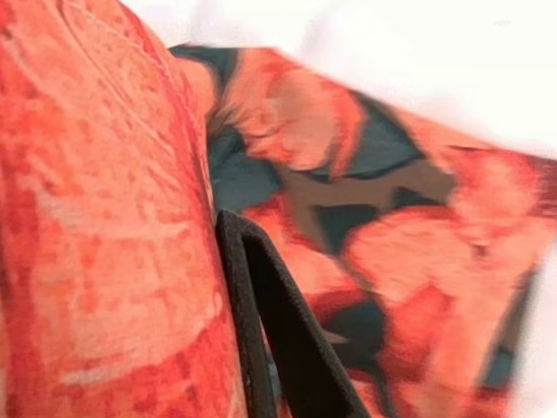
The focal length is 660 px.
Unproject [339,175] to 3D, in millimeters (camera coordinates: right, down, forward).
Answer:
(21, -12, 248)

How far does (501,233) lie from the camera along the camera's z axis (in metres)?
0.260

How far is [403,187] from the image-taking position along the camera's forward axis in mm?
255

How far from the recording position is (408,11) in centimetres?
28.1

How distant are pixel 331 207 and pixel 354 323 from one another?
0.146 feet

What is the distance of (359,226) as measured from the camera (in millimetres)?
255

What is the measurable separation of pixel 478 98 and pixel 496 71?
0.043ft

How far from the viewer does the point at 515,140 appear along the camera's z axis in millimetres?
263

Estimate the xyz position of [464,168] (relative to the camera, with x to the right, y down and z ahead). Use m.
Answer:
(0.066, -0.014, 0.258)

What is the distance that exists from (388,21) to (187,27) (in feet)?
0.306

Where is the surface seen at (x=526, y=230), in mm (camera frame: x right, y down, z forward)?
(89, 9, 261)

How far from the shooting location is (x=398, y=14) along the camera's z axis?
28.1 centimetres

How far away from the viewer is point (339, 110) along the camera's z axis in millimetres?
243

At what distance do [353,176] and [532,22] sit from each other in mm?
93

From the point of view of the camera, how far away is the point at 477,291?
0.260 metres

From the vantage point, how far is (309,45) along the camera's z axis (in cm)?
29.0
